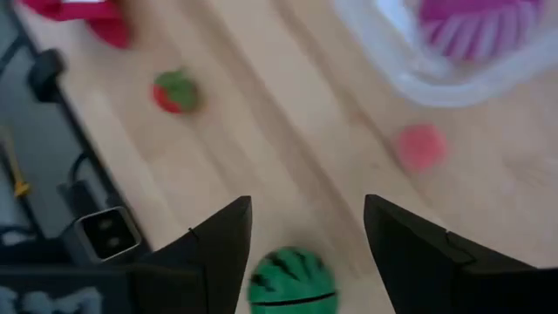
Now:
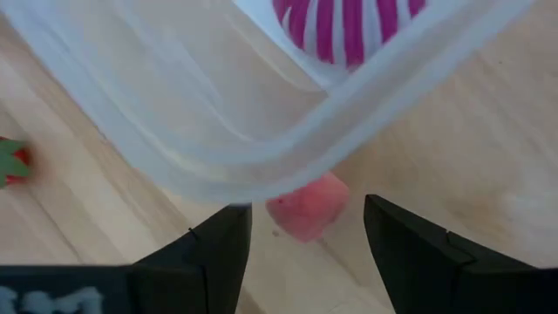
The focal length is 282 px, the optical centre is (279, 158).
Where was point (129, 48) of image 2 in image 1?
[289, 26]
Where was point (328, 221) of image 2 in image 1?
[418, 161]
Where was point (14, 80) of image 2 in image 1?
[193, 38]
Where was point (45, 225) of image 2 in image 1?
[198, 144]
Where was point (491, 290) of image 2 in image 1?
on the gripper
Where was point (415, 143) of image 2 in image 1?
[489, 117]
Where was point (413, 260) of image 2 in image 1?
on the gripper
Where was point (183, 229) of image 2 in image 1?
[307, 157]
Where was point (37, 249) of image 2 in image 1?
[188, 160]
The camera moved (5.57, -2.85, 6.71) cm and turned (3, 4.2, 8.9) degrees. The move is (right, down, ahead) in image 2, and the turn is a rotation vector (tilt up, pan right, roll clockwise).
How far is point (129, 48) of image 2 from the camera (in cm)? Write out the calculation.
In image 1: (289, 26)
Lens distortion: small
Corrected for the turn = (289, 26) rotated by (-3, -4.2, -8.9) degrees = (249, 45)
Parallax in x = 249 - 129 = 120 px
Pixels from centre = 249 - 279 = -30 px
Depth = (focal length * move right - pixels from centre * move ahead) / parallax = (282 * 5.57 - (-30) * 6.71) / 120 = (1570.74 - (-201.3)) / 120 = 1772.04 / 120 = 14.8 cm
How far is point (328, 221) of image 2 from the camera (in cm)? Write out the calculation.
In image 1: (418, 161)
Lens distortion: small
Corrected for the turn = (418, 161) rotated by (-3, -4.2, -8.9) degrees = (393, 156)
Parallax in x = 393 - 328 = 65 px
Pixels from centre = 393 - 279 = 114 px
Depth = (focal length * move right - pixels from centre * move ahead) / parallax = (282 * 5.57 - 114 * 6.71) / 65 = (1570.74 - 764.94) / 65 = 805.8 / 65 = 12.4 cm
